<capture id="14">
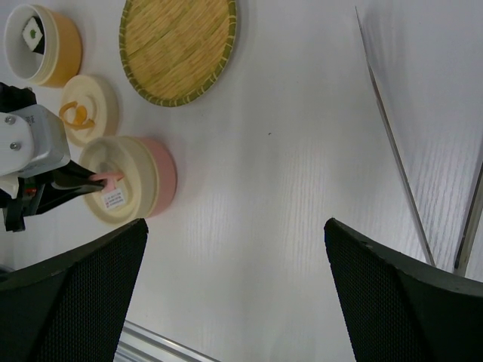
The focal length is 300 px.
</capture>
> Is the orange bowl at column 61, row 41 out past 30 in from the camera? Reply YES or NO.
NO
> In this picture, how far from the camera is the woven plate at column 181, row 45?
around 14.6 in
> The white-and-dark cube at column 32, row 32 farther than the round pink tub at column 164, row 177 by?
around 2.9 in
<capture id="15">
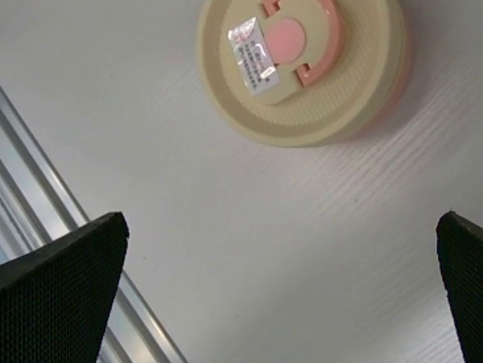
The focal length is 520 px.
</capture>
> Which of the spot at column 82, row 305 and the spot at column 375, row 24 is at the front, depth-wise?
the spot at column 82, row 305
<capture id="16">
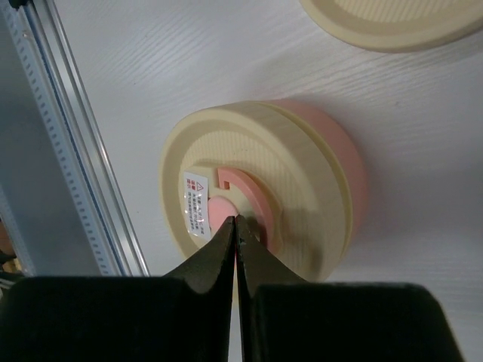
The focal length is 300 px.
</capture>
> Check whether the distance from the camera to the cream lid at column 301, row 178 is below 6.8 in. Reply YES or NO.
YES
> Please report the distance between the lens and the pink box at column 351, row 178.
around 5.9 in
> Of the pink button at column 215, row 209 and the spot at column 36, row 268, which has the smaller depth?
the pink button at column 215, row 209
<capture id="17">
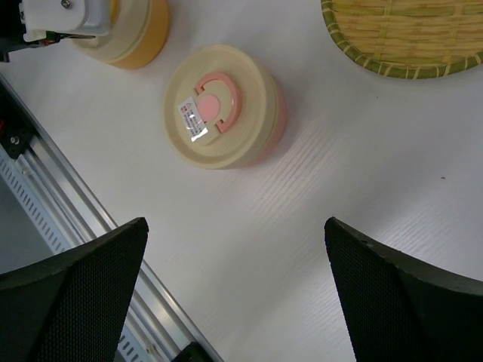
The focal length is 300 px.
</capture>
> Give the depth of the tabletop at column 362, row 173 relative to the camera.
around 11.3 in
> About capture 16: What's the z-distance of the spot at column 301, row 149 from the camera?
around 5.0 in
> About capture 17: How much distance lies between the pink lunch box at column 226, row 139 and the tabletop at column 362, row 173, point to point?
around 5.3 in
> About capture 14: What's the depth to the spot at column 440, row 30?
around 10.1 in
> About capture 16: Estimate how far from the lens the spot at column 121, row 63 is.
around 11.1 in
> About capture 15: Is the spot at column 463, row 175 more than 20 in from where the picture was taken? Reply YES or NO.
NO
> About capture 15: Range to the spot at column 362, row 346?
around 13.1 in
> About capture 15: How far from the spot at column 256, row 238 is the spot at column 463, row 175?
around 5.7 in
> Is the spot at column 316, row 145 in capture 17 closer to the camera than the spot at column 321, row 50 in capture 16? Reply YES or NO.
NO
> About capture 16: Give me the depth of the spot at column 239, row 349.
around 2.4 in
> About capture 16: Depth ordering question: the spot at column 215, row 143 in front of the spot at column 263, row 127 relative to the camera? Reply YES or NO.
NO
